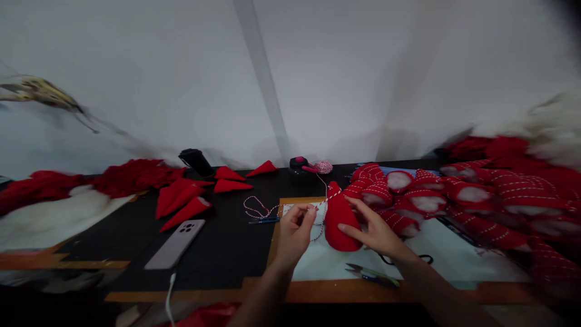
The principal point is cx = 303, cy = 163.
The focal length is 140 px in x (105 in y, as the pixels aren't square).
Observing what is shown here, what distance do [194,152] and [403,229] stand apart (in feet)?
2.914

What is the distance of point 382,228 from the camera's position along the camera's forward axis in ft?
0.788

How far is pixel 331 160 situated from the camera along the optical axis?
2.460ft

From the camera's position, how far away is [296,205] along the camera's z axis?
271 millimetres

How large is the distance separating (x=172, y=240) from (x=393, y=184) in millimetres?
734

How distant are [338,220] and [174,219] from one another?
57.2cm

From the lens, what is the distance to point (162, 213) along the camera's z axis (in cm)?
54.9

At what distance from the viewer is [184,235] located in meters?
0.453

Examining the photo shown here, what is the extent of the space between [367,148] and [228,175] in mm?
712

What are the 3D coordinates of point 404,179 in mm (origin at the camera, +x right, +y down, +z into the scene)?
(318, 67, 452)

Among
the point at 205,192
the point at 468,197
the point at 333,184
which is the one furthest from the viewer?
the point at 205,192

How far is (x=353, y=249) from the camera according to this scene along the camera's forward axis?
25.0cm

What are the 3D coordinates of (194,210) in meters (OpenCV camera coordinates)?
(-0.392, 0.226, 0.518)

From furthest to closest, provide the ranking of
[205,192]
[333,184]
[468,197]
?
1. [205,192]
2. [468,197]
3. [333,184]

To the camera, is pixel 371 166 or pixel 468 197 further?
pixel 371 166

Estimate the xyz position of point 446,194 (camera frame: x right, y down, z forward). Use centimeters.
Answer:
(40.0, 11.5, 39.9)

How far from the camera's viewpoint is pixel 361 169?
2.052ft

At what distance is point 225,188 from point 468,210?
81.3cm

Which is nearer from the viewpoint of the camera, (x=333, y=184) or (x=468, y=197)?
(x=333, y=184)

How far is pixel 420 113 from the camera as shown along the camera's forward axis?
649 millimetres

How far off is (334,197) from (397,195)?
33.3 cm

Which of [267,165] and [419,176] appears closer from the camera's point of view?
[419,176]

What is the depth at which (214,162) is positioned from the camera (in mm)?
861
